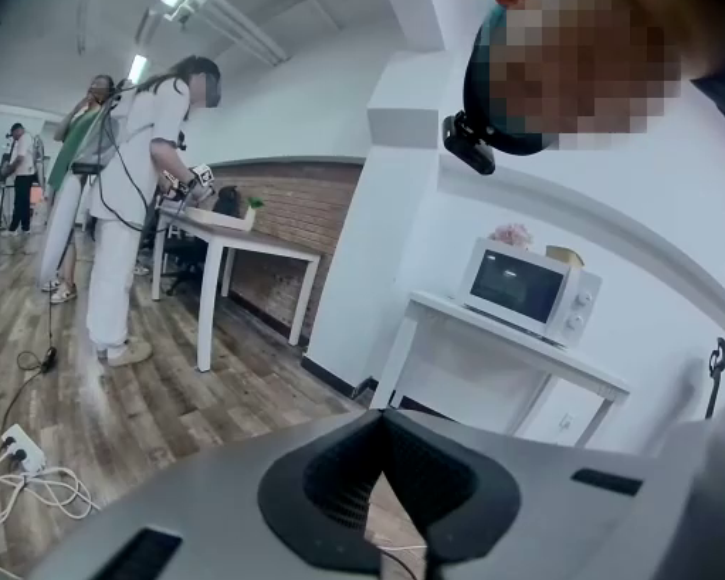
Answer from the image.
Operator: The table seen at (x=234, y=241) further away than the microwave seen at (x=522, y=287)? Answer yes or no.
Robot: yes
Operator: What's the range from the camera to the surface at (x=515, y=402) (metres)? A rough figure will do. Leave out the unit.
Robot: 0.91
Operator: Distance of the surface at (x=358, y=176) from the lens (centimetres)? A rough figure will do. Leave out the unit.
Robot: 142
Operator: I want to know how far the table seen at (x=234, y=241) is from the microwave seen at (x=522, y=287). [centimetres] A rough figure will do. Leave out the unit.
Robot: 119
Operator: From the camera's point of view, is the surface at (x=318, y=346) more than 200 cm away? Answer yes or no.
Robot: no
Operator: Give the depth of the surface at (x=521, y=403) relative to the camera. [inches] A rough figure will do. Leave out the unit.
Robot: 35
